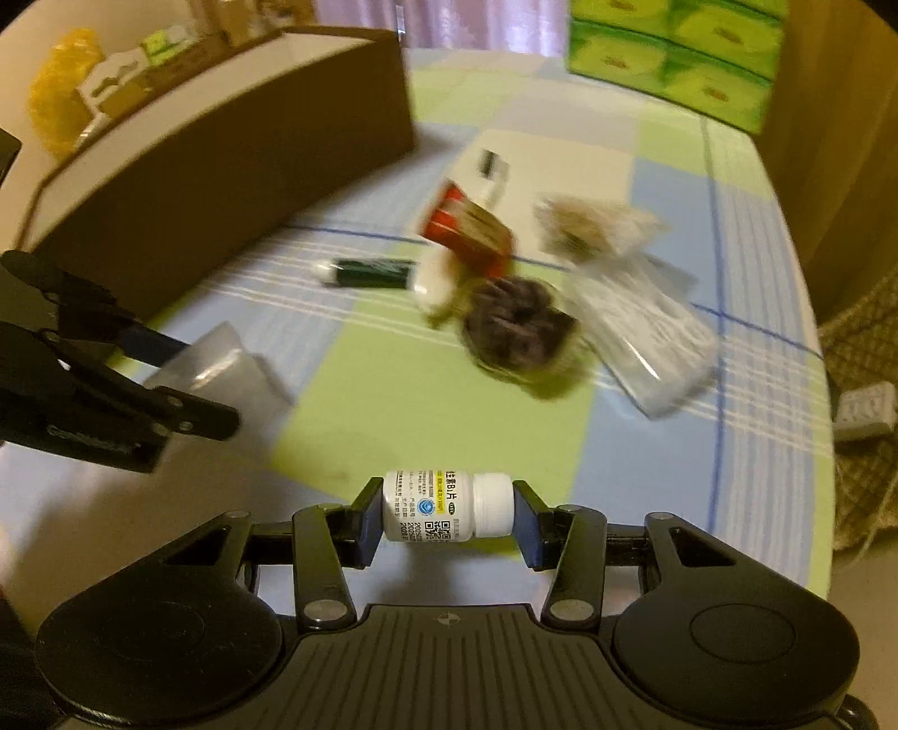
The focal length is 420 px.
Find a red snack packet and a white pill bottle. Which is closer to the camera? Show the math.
Red snack packet: at (481, 242), depth: about 22.0 cm
White pill bottle: at (425, 505), depth: about 12.6 cm
Compare the depths: 12.6 < 22.0
Answer: white pill bottle
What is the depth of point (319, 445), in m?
0.212
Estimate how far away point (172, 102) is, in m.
0.311
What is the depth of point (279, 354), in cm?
24.1
